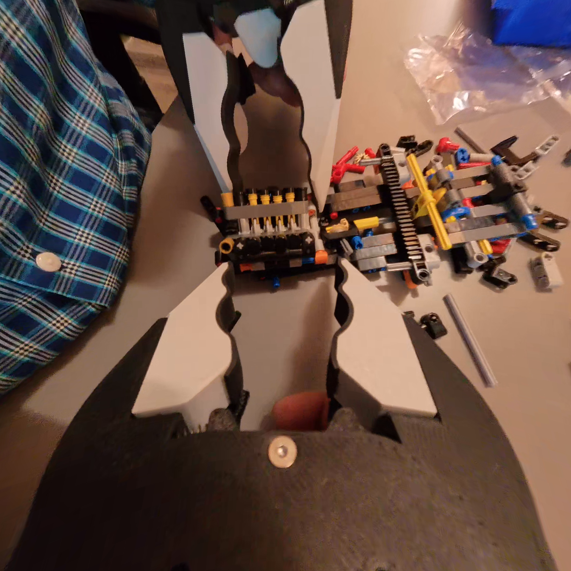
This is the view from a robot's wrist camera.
- Could you check if the surface at (467, 34) is closer to the camera than 20 inches?
A. Yes
B. No
- A. Yes
- Is the surface at (37, 77) in front of the surface at (492, 171), as seen from the camera?
A. No
B. Yes
- B. Yes
- Find the distance between the surface at (47, 33) and the camera.
A. 8 inches
B. 5 inches
- B. 5 inches
- I want to know how far the surface at (228, 191) is from the surface at (37, 77).
A. 8 inches
B. 4 inches
C. 15 inches
D. 27 inches
- B. 4 inches
- Is the camera more than 9 inches away from the surface at (228, 191)?
A. No
B. Yes
- A. No
- Can you estimate how far the surface at (513, 2) is from the surface at (178, 249)?
A. 14 inches
B. 23 inches
- A. 14 inches
- camera to the surface at (513, 2) distance pls
A. 4 inches
B. 8 inches
C. 15 inches
- B. 8 inches
- Distance of the surface at (178, 249) from the lens?
A. 7 inches
B. 14 inches
- A. 7 inches
